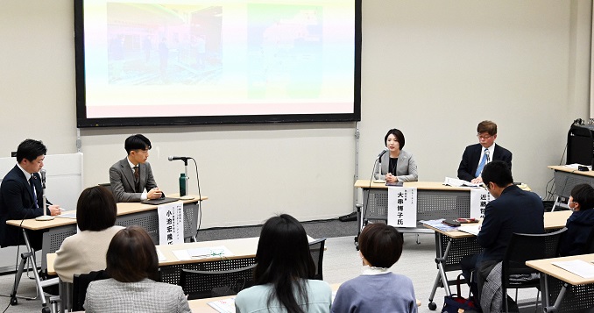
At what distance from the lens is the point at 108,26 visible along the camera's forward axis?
7.45m

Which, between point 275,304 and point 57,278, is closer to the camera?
point 275,304

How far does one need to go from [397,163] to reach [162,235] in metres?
2.64

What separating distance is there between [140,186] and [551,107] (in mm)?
5905

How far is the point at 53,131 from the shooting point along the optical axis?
289 inches

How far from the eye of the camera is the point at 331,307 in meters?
2.94

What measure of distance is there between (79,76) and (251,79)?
6.25ft

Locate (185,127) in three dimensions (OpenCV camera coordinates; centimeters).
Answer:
(-123, -32, 791)

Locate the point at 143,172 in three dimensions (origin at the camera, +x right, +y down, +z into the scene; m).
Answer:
(-1.38, 0.14, 6.44)

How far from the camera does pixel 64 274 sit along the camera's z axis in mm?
3973

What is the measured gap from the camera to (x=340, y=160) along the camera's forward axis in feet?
28.5

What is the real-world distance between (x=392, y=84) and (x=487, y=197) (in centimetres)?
241

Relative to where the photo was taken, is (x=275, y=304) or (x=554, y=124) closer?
(x=275, y=304)

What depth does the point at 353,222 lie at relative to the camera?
8633 mm

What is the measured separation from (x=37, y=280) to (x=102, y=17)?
3.15 m

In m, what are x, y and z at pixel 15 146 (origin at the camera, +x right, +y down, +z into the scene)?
(-2.82, -0.10, 7.16)

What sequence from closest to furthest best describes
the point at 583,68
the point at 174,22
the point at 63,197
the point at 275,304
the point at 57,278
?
the point at 275,304 < the point at 57,278 < the point at 63,197 < the point at 174,22 < the point at 583,68

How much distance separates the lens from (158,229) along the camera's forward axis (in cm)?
613

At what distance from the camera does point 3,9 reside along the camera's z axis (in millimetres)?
7000

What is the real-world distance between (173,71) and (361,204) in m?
2.50

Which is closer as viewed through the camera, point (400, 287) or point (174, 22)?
point (400, 287)

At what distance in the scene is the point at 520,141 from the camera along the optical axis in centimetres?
959

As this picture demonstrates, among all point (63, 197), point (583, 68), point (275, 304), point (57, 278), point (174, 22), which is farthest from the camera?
point (583, 68)
